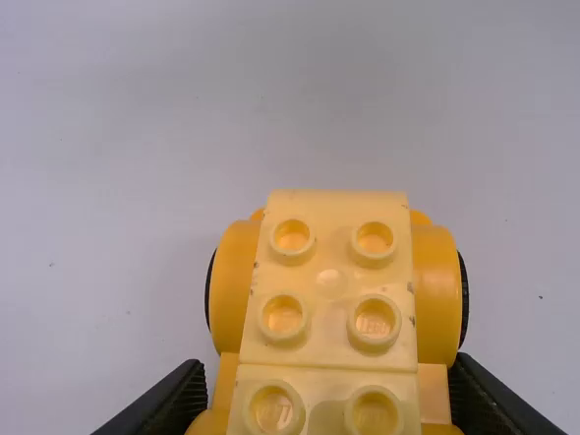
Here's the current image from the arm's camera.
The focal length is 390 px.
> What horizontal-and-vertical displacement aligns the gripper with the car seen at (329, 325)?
0.1 cm right, 2.8 cm up
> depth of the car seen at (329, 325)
7.0 cm
